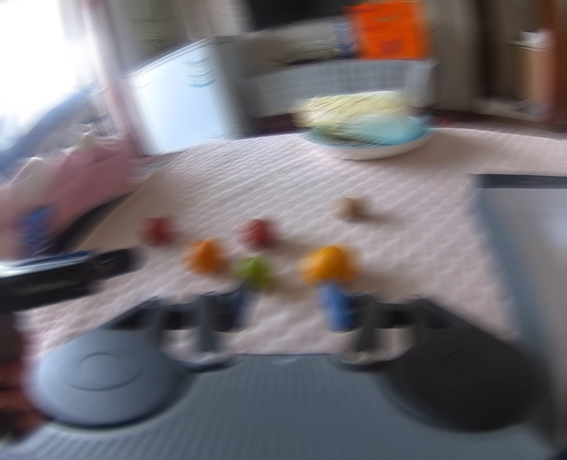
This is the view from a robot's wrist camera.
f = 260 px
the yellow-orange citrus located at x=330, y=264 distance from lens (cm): 18.6
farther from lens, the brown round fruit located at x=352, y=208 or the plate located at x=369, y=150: plate
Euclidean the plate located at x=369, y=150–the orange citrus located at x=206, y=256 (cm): 23.4
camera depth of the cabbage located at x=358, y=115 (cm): 35.9
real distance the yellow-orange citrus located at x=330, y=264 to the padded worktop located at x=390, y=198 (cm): 13.2
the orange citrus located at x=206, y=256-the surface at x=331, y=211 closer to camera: orange citrus located at x=206, y=256
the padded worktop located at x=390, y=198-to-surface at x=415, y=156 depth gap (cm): 6.3
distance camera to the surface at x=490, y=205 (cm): 17.0
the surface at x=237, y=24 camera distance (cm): 174.5
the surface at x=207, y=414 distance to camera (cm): 3.7
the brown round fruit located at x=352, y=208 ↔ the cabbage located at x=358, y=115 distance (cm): 18.4
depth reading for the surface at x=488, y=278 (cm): 16.1
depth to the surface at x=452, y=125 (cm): 144.8
